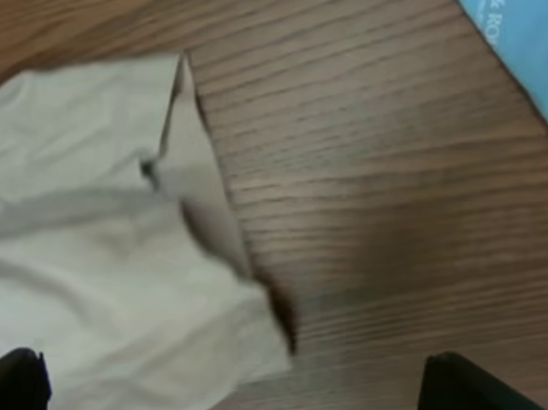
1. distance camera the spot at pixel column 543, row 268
Around 12.0 inches.
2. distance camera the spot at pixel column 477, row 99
Around 11.8 inches.
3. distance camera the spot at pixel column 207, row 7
Around 12.4 inches.
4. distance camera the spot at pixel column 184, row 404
Around 13.5 inches.
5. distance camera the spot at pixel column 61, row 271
Around 13.6 inches.
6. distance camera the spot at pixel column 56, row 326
Around 13.7 inches.
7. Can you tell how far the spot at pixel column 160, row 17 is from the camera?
Around 12.6 inches.
